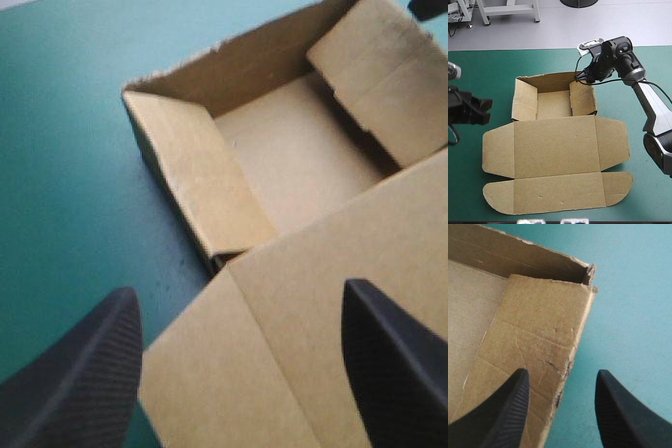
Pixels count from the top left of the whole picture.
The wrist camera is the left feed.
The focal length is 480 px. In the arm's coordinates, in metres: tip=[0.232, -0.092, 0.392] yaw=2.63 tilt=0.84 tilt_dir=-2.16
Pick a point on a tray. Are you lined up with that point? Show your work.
Tray: at (302, 148)
Where the gripper would land if it went straight down: (210, 403)
Offset right in the image ≈ 0.100 m
Offset up in the image ≈ 0.247 m
Image right, in the arm's axes = (cos(yaw), sin(yaw)) = (cos(2.63), sin(2.63)) = (-0.872, 0.490)
Image up, in the arm's axes = (-sin(yaw), cos(yaw)) = (-0.490, -0.872)
Move = offset right × image right + offset up × image up = 0.100 × (-0.872, 0.490) + 0.247 × (-0.490, -0.872) = (-0.208, -0.166) m
Target = tip + move = (0.232, -0.092) + (-0.208, -0.166) = (0.024, -0.258) m
Distance to move = √((-0.208)² + (-0.166)²) = 0.266 m
Lined up (within 0.02 m)? 0.266 ≥ 0.02, so no
